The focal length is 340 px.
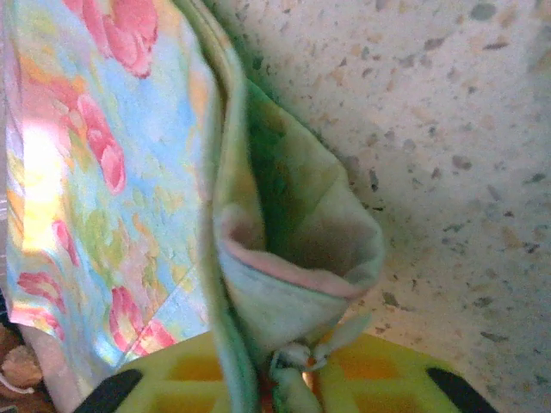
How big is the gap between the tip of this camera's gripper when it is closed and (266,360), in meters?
0.025

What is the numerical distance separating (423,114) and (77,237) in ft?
0.782

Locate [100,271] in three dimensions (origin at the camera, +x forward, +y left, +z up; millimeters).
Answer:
(219, 116, -40)

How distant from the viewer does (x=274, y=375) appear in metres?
0.067

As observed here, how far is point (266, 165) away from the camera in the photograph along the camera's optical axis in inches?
3.54

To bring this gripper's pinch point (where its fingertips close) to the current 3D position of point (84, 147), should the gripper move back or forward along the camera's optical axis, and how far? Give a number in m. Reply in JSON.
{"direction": "forward", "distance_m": 0.090}

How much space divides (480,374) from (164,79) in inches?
4.59

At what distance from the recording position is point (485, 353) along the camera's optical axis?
0.067m

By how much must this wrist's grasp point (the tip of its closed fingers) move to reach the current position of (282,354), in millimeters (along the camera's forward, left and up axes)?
(-26, 0, 6)

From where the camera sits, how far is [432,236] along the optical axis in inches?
2.69

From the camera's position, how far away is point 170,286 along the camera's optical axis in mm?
155

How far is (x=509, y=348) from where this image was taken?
6.4cm

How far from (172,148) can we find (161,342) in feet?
0.346

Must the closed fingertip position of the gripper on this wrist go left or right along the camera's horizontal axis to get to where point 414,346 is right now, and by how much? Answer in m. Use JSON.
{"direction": "right", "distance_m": 0.030}

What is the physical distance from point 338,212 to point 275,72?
38 mm

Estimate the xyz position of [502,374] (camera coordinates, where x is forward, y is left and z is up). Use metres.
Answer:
(0.066, -0.045, -0.033)

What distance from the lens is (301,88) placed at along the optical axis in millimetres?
80

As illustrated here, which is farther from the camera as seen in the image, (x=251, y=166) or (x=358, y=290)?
(x=251, y=166)

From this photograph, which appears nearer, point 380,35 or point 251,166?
point 380,35

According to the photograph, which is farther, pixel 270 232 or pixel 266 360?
pixel 270 232

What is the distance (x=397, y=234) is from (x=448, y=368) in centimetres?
2.8

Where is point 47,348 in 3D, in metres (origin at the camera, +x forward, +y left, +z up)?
(0.420, 0.289, -0.174)

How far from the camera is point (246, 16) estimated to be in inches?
3.38

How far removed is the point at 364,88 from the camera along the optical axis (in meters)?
0.070

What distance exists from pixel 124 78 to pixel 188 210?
55mm
